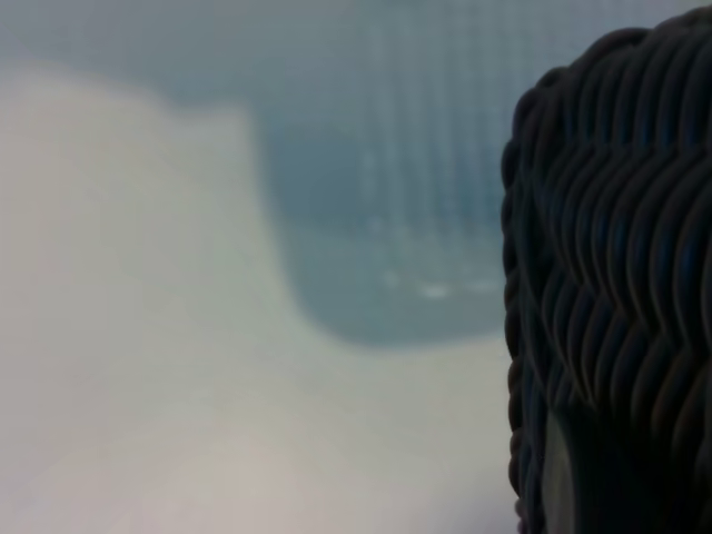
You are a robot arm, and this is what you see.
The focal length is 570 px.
### In the actual world, the spot at pixel (338, 502) is how far from the spot at pixel (521, 66)?
Options: 0.464 metres | 0.097 metres | 1.014 metres | 0.212 metres
0.212 metres

### What's the distance from my viewpoint to the spot at pixel (67, 462)?
Options: 0.031 metres | 0.118 metres | 0.231 metres | 0.060 metres
0.231 metres

### At what distance from the camera does the spot at pixel (388, 196) appear?
Options: 0.494 metres | 0.244 metres
0.244 metres

### Please tell me the depth of the spot at pixel (10, 189) as seen from the camera.
Options: 0.111 metres | 0.206 metres
0.206 metres

### is the spot at pixel (338, 502) further away than 0.38 metres from cam
Options: No | Yes
No

### Is the spot at pixel (413, 512) nearer than 0.1 metres to the camera or not?
Options: No | Yes
No

### Quick one: depth of the spot at pixel (224, 455)?
Options: 0.170 metres | 0.248 metres
0.248 metres

